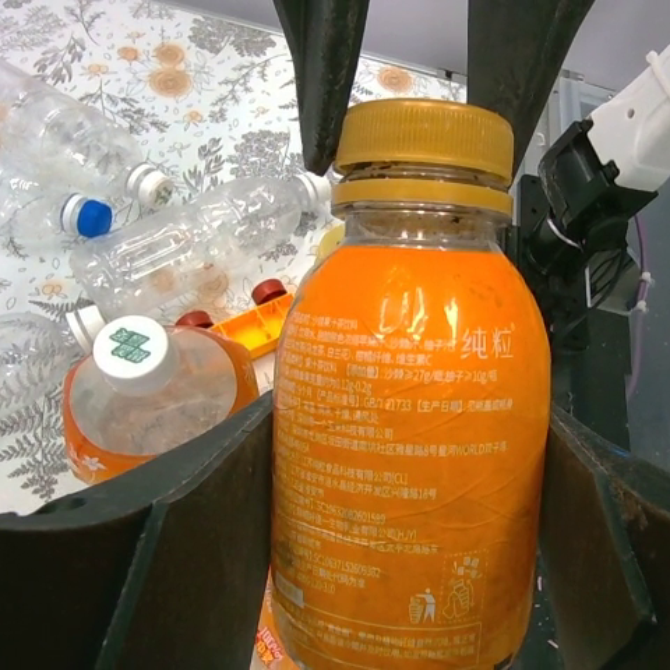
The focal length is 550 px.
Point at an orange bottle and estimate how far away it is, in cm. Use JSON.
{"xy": [413, 383], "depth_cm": 9.6}
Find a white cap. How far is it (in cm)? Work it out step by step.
Location: (134, 355)
Edges: (117, 320), (153, 393)
Span in the image = √((153 − 117)² + (393 − 320)²) = 81 px
True span ≈ 3.4 cm
Distance from the camera = focal length × true span ÷ span in the image = 550 × 3.4 ÷ 81 = 23.1 cm
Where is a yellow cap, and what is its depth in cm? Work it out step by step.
Location: (385, 131)
Edges: (342, 132), (513, 147)
Span in the image = √((513 − 342)² + (147 − 132)²) = 172 px
True span ≈ 3.5 cm
Distance from the camera = focal length × true span ÷ span in the image = 550 × 3.5 ÷ 172 = 11.2 cm
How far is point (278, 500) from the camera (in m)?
0.077
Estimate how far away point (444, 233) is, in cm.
10.7
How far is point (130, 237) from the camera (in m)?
0.402
